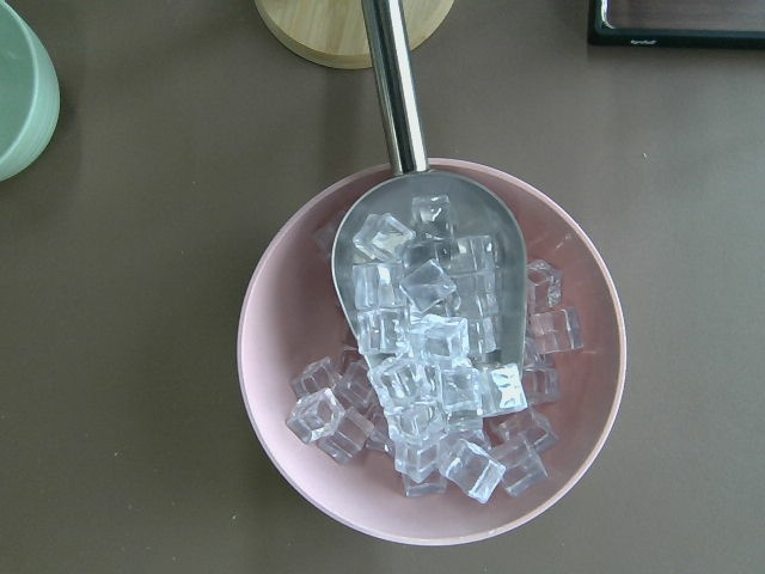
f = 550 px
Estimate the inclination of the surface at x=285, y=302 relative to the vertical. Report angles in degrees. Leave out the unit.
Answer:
15
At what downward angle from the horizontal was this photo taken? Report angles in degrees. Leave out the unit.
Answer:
85
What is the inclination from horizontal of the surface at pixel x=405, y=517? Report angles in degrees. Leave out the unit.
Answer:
77
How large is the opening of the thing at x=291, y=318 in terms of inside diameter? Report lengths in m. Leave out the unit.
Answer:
0.190
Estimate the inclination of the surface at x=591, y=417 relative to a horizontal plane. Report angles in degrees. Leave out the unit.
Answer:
80
